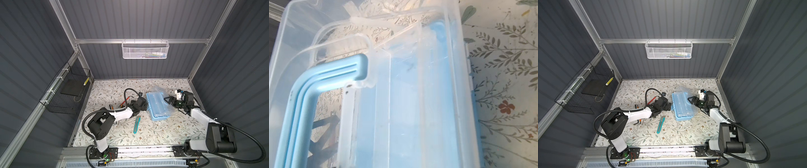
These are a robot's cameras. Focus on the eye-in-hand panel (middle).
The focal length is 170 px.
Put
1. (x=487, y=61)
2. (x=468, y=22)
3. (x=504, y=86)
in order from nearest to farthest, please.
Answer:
(x=504, y=86) → (x=487, y=61) → (x=468, y=22)

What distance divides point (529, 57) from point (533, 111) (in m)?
0.05

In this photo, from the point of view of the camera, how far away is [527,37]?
172mm

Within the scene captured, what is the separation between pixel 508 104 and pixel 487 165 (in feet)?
0.22

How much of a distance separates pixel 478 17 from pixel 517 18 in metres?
0.05

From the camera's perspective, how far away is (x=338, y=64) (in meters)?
0.11

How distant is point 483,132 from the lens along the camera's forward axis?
188 mm

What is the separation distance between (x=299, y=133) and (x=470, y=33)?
0.724ft

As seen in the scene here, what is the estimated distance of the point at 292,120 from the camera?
102 millimetres

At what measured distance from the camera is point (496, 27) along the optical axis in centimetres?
20.0

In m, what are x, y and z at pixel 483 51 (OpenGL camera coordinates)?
(0.102, 0.039, -0.207)

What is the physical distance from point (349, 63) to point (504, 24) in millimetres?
186

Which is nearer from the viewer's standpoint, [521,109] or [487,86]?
[521,109]

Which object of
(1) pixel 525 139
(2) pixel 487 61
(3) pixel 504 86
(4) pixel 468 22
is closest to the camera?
(1) pixel 525 139

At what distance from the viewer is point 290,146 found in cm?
9.9

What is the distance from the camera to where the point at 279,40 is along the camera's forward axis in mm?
128

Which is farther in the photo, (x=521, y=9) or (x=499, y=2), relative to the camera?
(x=499, y=2)

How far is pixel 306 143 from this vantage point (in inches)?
4.02

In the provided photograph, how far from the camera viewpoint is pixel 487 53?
20.2cm

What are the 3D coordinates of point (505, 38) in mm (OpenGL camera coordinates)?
(120, 50, -189)

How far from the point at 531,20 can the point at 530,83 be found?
0.07m

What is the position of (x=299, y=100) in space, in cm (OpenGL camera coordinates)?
(-6.4, -1.0, -10.5)

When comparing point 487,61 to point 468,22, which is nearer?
point 487,61
